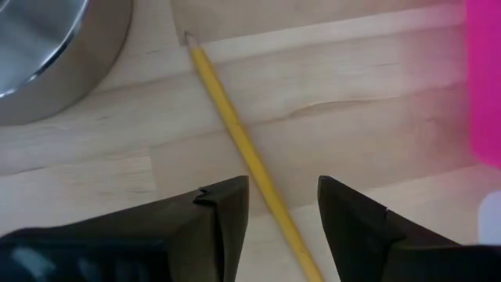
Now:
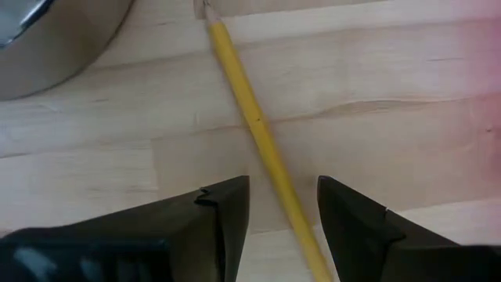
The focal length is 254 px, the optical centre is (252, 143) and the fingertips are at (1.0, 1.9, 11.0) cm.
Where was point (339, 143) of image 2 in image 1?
[307, 139]
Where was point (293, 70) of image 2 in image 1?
[263, 81]
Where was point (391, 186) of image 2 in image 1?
[354, 171]
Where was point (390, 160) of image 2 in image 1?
[350, 149]
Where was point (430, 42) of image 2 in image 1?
[373, 52]
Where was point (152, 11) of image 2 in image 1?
[142, 42]
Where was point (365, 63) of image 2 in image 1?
[321, 72]
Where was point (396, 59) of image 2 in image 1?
[346, 67]
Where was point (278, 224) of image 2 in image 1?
[259, 211]
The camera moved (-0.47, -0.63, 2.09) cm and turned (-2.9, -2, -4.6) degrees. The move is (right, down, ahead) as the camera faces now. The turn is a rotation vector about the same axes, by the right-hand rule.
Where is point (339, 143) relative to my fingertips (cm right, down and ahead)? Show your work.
Same point in image 1: (307, 139)
Lens distortion: small
Corrected for the turn = (307, 139) rotated by (2.9, 2, 4.6) degrees = (317, 131)
Parallax in x = 317 − 339 = -22 px
Pixels from centre = 317 − 252 = 65 px
Depth = (focal length × move right − pixels from centre × move ahead) ÷ parallax = (254 × (-0.47) − 65 × 2.09) ÷ (-22) = (-119.38 − 135.85) ÷ (-22) = -255.23 ÷ (-22) = 11.6 cm
Right of the camera = (x − centre x) × depth ÷ focal length = (339 − 252) × 11.6 ÷ 254 = 4.0 cm
Down from the camera = (y − centre y) × depth ÷ focal length = (143 − 143) × 11.6 ÷ 254 = 0.0 cm
Offset = (right, down, depth) − fingertips = (4.0, 0.0, 11.6) − (1.0, 1.9, 11.0) = (3.0, -1.9, 0.6) cm
Between the fingers? maybe
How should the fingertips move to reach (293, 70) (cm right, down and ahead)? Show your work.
Same point in image 1: (263, 81)
Lens distortion: small
Corrected for the turn = (263, 81) rotated by (2.9, 2, 4.6) degrees = (278, 69)
Parallax in x = 278 − 293 = -15 px
Pixels from centre = 278 − 252 = 26 px
Depth = (focal length × move right − pixels from centre × move ahead) ÷ parallax = (254 × (-0.47) − 26 × 2.09) ÷ (-15) = (-119.38 − 54.34) ÷ (-15) = -173.72 ÷ (-15) = 11.6 cm
Right of the camera = (x − centre x) × depth ÷ focal length = (293 − 252) × 11.6 ÷ 254 = 1.9 cm
Down from the camera = (y − centre y) × depth ÷ focal length = (70 − 143) × 11.6 ÷ 254 = -3.3 cm
Offset = (right, down, depth) − fingertips = (1.9, -3.3, 11.6) − (1.0, 1.9, 11.0) = (0.9, -5.2, 0.6) cm
Between the fingers? no
